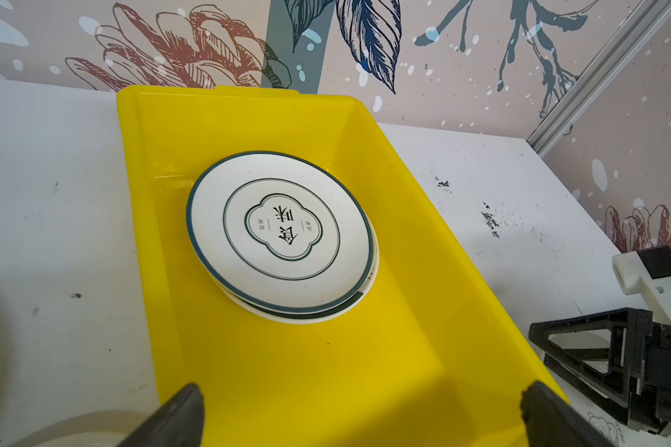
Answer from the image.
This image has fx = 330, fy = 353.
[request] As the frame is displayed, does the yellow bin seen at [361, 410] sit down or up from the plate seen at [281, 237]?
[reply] down
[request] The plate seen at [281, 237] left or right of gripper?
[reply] left
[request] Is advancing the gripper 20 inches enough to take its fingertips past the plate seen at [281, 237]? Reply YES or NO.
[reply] YES
